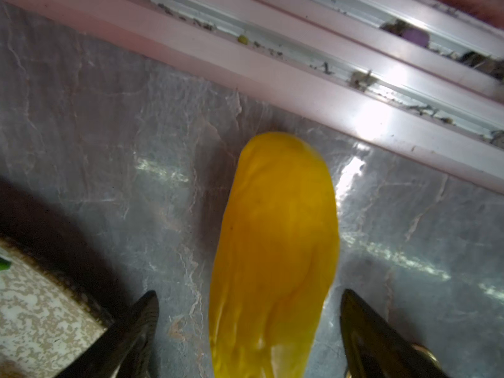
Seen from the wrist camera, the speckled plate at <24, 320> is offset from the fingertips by 5.3 in to the left.
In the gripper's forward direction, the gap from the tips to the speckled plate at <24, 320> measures 0.7 in.
